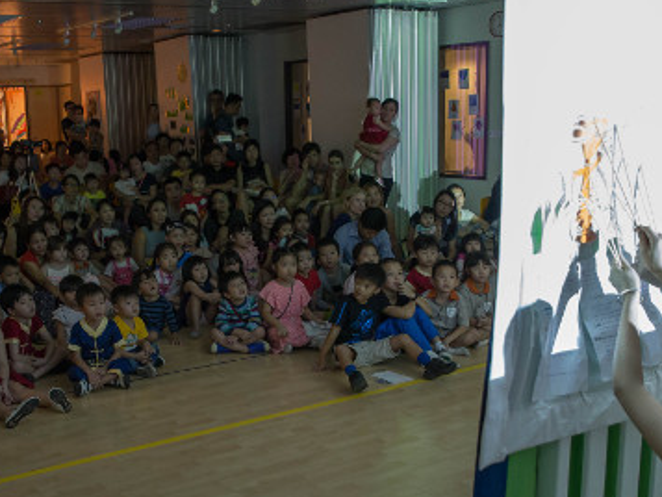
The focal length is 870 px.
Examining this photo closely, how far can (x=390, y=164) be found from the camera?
31.9 ft

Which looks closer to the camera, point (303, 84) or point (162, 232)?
point (162, 232)

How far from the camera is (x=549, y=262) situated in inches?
95.2

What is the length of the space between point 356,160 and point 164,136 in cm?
321

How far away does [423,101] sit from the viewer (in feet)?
33.2

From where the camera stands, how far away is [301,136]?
1271 centimetres

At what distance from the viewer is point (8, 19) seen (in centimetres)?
961

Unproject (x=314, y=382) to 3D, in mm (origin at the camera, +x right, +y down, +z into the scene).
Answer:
(-111, 873, 5598)

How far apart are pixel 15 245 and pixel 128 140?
7447 millimetres

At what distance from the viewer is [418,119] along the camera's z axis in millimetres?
10087

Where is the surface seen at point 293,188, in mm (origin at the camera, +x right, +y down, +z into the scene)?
(-434, -683, 9983)

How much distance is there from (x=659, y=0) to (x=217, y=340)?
14.0ft

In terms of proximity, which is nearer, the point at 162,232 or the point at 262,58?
the point at 162,232

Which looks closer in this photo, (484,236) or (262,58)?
(484,236)

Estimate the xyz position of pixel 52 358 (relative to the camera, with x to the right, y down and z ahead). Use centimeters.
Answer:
(-191, 75, 577)

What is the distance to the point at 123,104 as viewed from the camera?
14.7 meters

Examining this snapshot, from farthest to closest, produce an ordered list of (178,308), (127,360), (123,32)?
(123,32), (178,308), (127,360)

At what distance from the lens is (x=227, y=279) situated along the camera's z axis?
256 inches

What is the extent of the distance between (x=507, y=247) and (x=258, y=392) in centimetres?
333

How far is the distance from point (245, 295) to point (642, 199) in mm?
4104

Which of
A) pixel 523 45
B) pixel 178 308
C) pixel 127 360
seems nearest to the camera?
pixel 523 45

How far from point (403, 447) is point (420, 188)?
19.6 ft

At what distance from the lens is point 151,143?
11458mm
